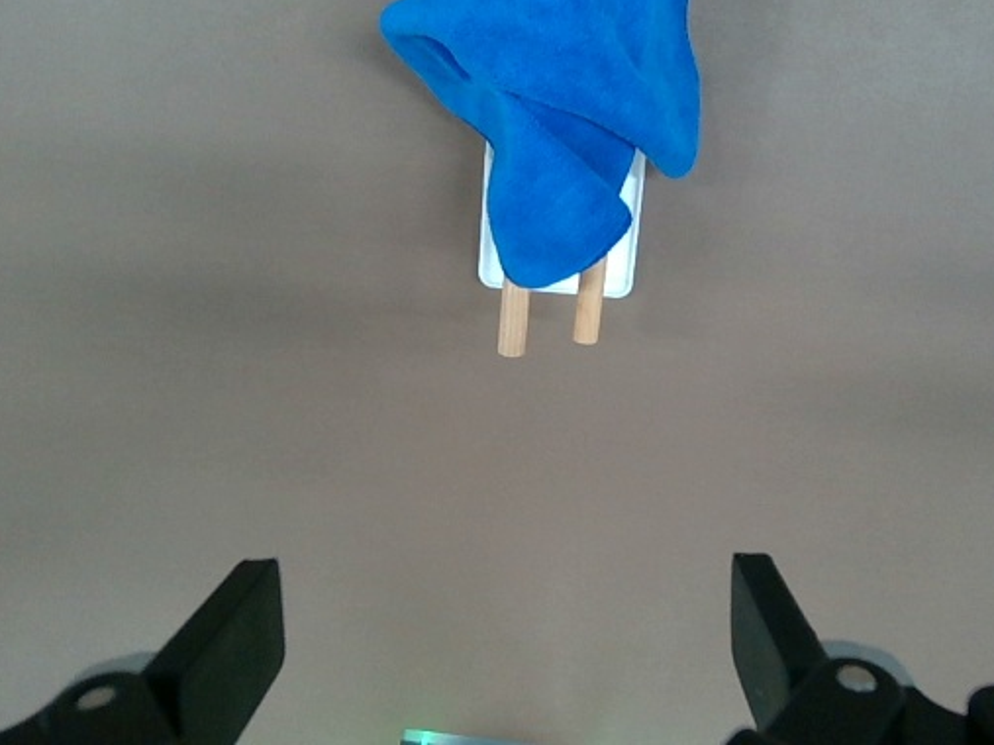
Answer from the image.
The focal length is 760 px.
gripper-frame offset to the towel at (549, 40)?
0.006 metres to the right, 0.157 metres up, 0.198 metres forward
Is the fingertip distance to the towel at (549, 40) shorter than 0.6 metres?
yes
